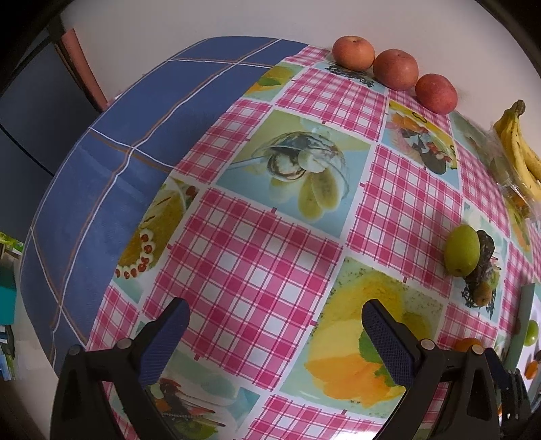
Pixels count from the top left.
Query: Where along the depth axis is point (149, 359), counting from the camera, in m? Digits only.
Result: 0.060
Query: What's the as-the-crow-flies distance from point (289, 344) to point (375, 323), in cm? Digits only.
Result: 6.7
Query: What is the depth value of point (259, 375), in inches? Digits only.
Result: 4.9
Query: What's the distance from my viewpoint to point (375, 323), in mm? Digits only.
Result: 90
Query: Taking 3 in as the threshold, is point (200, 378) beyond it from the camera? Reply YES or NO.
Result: YES
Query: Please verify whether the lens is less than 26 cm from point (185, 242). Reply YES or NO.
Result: YES
